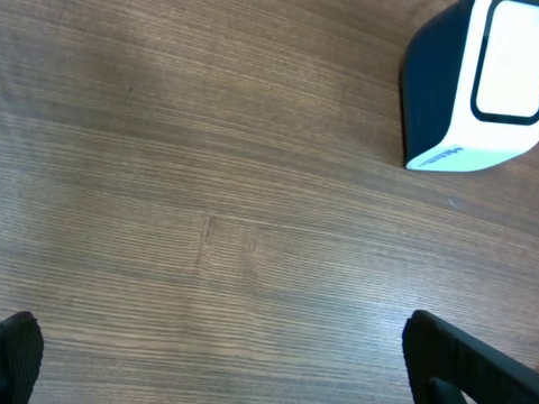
Tell me whether the white barcode scanner at (484, 56) is above or below the gripper axis in the wrist view, and how far. In centimeters, please. 5.4 up
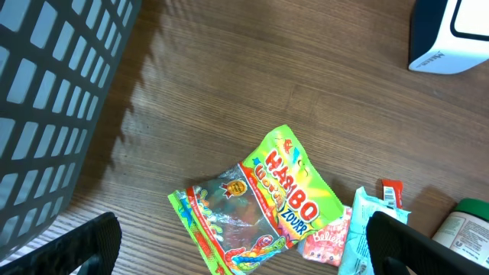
Tell me whether the white barcode scanner at (448, 49) is above or below the gripper axis in the wrist view, and how far. In centimeters, please. 3.6 up
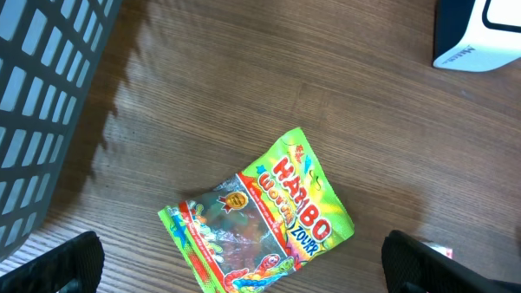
Tell me whether the white barcode scanner at (478, 26) is above or below the gripper axis in the wrist view, and how far. In centimeters, please. 5.7 up
